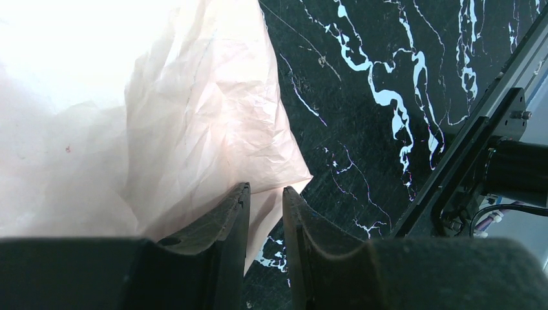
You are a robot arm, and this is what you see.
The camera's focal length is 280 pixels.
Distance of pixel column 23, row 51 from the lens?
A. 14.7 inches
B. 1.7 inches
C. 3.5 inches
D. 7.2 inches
C. 3.5 inches

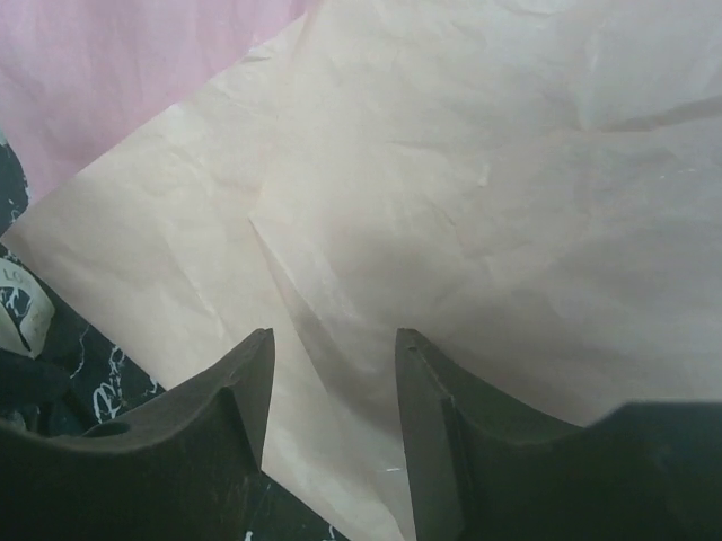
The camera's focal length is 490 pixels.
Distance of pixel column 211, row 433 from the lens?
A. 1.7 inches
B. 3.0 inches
B. 3.0 inches

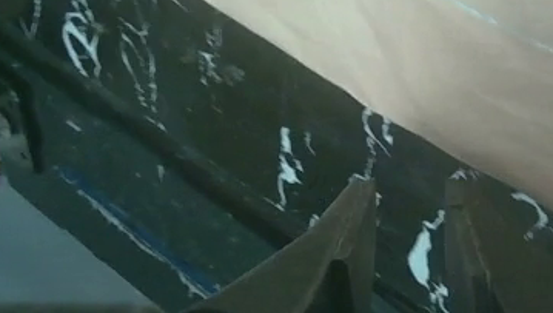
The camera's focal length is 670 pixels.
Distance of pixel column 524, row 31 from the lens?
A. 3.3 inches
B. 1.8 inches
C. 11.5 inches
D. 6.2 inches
D. 6.2 inches

